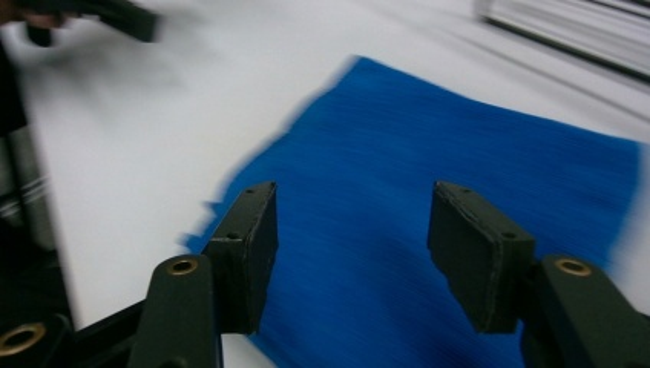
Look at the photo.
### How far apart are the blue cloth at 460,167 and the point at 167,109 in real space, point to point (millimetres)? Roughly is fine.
roughly 209 mm

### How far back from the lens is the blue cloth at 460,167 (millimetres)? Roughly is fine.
177 mm from the camera.

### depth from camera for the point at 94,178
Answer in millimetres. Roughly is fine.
It's about 221 mm away.

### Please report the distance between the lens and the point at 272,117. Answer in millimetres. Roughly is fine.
About 224 mm from the camera.

